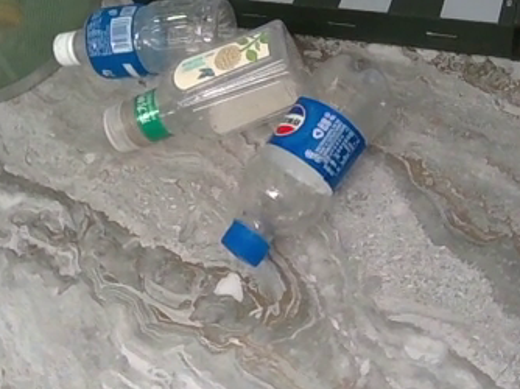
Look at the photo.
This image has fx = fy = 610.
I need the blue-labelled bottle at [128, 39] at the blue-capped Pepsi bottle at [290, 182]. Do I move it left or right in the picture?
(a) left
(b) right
(b) right
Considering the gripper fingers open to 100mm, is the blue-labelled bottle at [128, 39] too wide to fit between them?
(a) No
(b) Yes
(a) No
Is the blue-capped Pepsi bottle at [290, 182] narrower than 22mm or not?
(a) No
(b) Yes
(a) No
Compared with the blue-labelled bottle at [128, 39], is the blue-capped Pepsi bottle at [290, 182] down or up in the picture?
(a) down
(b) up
(a) down
